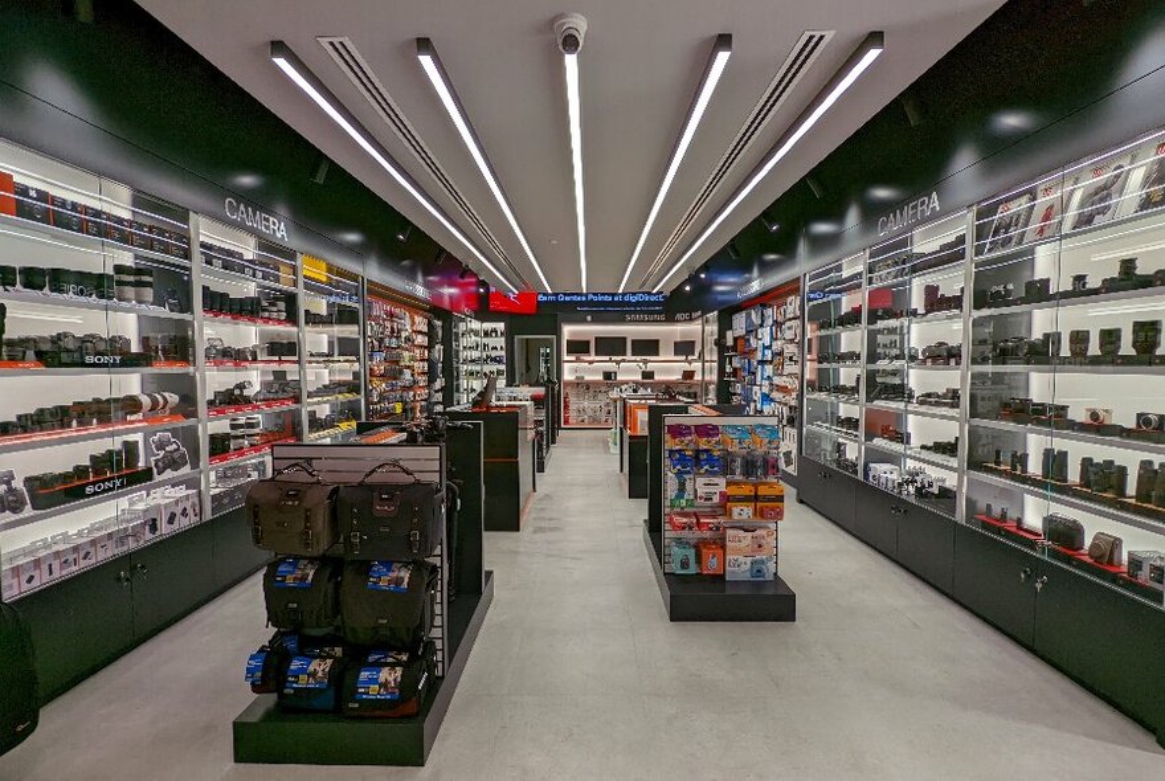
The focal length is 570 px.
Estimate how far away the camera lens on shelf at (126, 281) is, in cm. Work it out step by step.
Opposite edges: (124, 264), (125, 301)
Real size ~ 24.1 cm
Size in pixels = sqrt((125 - 124)**2 + (301 - 264)**2) = 37 px
Depth = focal length * real size / size in pixels = 570 * 24.1 / 37 = 371.3 cm
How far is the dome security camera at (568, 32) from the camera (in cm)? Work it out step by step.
Opposite edges: (570, 13), (570, 55)
Real size ~ 23.6 cm
Size in pixels = 55 - 13 = 42 px
Depth = focal length * real size / size in pixels = 570 * 23.6 / 42 = 320.3 cm
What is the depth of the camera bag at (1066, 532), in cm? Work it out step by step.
Opposite edges: (1042, 531), (1084, 531)
Real size ~ 24.9 cm
Size in pixels = 1084 - 1042 = 42 px
Depth = focal length * real size / size in pixels = 570 * 24.9 / 42 = 337.9 cm
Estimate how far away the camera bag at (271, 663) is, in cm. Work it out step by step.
Opposite edges: (288, 632), (255, 694)
Real size ~ 30.5 cm
Size in pixels = sqrt((288 - 255)**2 + (694 - 632)**2) = 70 px
Depth = focal length * real size / size in pixels = 570 * 30.5 / 70 = 248.4 cm
